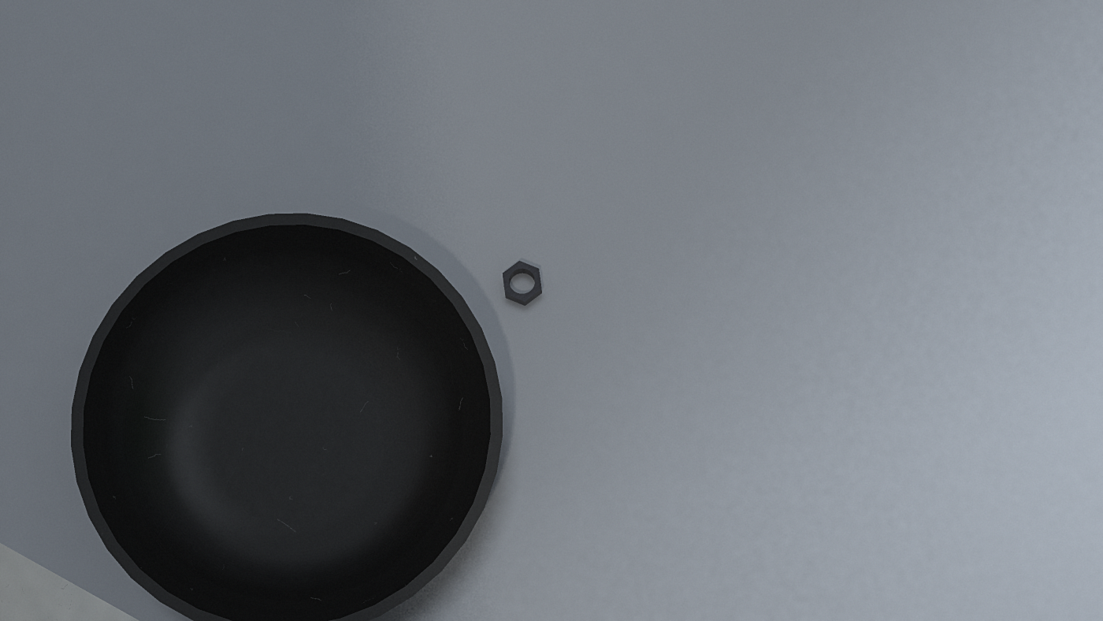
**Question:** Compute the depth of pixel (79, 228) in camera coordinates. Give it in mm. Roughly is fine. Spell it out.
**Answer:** Six hundred eighteen millimetres

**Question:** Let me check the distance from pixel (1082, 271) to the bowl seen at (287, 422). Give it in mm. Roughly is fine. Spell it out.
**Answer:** Two hundred eleven millimetres

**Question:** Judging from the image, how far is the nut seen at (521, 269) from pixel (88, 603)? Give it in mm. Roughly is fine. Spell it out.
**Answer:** Two hundred thirty-one millimetres

